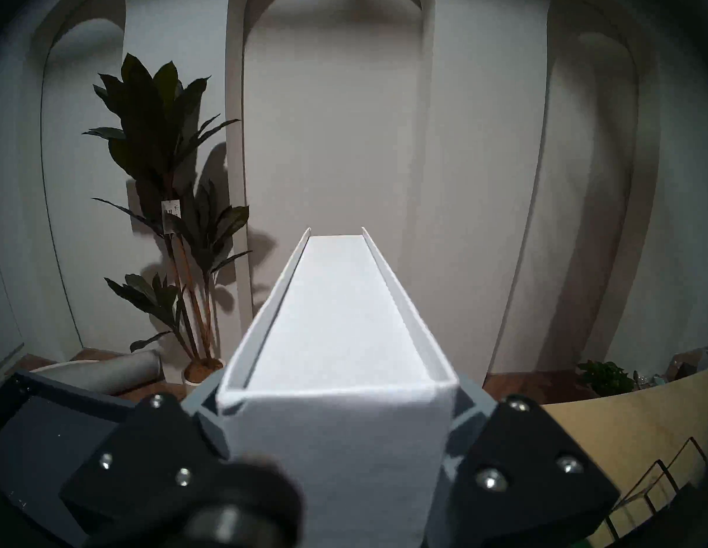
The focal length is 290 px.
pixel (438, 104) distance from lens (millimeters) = 1047
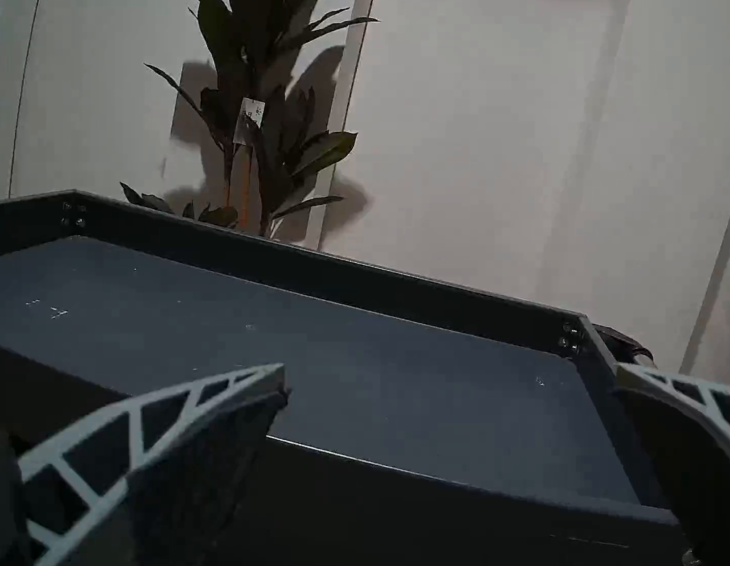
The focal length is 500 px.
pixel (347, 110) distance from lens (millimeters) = 1672
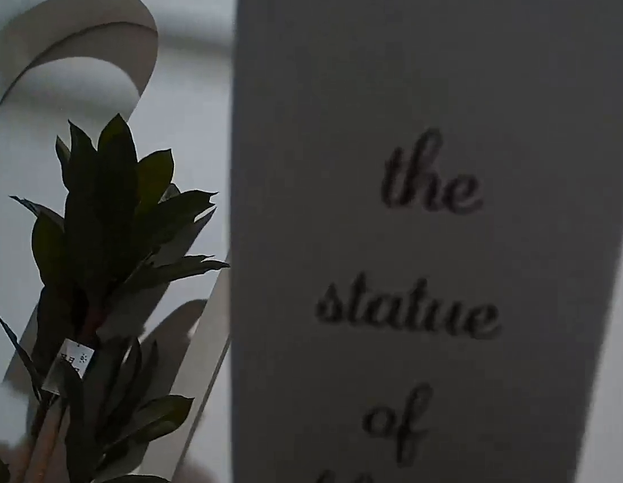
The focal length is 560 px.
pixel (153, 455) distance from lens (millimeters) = 1395
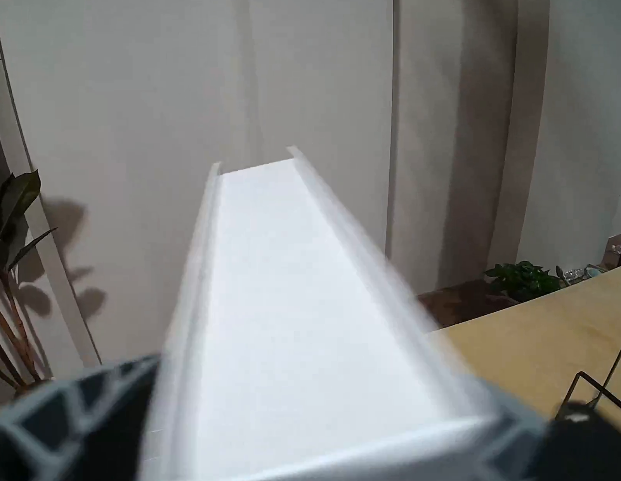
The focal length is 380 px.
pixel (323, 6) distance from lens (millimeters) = 1157
